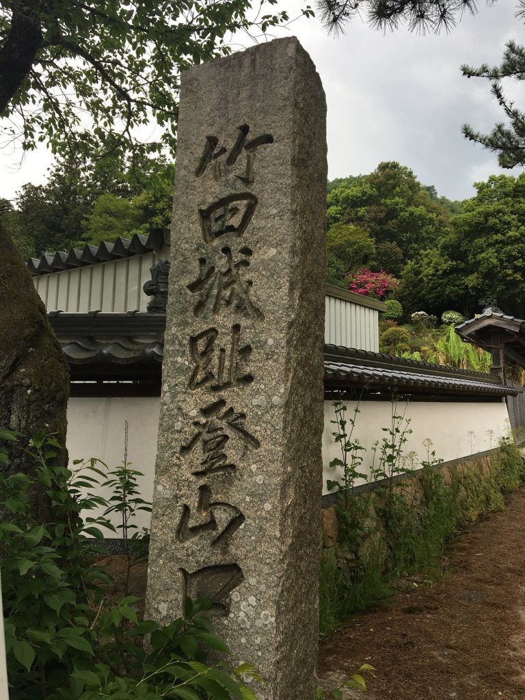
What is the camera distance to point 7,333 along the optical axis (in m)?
3.12

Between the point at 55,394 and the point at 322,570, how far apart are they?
275cm

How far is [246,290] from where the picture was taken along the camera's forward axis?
9.64 feet

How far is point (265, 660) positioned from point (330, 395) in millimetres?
3152

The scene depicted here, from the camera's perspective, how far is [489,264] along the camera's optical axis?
1077 inches

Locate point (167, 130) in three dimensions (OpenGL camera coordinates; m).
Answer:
(-1.42, 3.27, -8.02)

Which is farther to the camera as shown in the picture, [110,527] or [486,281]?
[486,281]

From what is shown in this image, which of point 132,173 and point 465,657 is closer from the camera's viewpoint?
point 465,657

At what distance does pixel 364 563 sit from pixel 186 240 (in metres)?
3.65

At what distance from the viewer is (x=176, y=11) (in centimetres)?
673

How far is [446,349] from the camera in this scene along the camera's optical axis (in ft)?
63.8

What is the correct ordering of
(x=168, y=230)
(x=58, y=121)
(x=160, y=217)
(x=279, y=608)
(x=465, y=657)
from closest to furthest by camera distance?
(x=279, y=608) → (x=465, y=657) → (x=168, y=230) → (x=58, y=121) → (x=160, y=217)

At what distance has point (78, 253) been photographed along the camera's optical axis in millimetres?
7164

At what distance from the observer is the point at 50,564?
211cm

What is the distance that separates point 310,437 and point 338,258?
28546mm

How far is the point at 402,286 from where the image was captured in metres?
30.9

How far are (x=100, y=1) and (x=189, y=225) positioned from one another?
14.0 ft

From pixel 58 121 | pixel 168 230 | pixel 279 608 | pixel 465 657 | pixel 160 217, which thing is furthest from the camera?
pixel 160 217

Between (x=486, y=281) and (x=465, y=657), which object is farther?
(x=486, y=281)

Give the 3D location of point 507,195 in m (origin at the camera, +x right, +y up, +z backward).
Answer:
(13.37, 8.45, -29.39)

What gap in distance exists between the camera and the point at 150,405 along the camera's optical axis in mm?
4312

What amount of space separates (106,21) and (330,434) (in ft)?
16.8

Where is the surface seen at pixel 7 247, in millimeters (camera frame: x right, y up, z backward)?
(-1591, 643, -3365)
